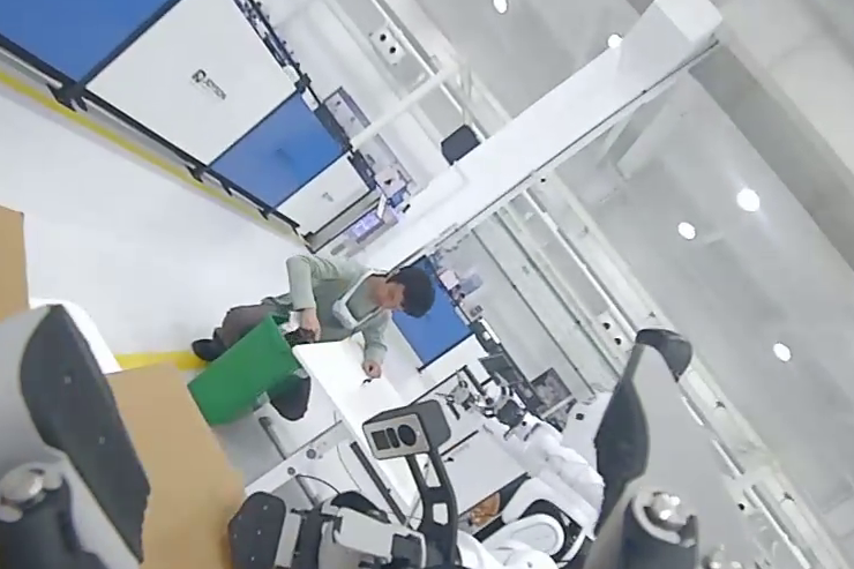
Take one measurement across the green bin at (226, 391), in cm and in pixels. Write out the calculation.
Physical size ≈ 22.5 cm
Edges: (225, 352), (261, 396)
Size in the image = sqrt((261 - 225)^2 + (396 - 352)^2) = 57 px
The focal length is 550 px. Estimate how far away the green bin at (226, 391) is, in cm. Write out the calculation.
Distance = focal length * physical size / size in the image = 550 * 22.5 / 57 = 217.1 cm
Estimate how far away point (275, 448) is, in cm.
257.0
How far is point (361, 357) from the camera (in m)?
2.216
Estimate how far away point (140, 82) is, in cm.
320.3
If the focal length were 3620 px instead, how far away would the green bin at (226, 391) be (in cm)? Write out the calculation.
Distance = focal length * physical size / size in the image = 3620 * 22.5 / 57 = 1428.9 cm
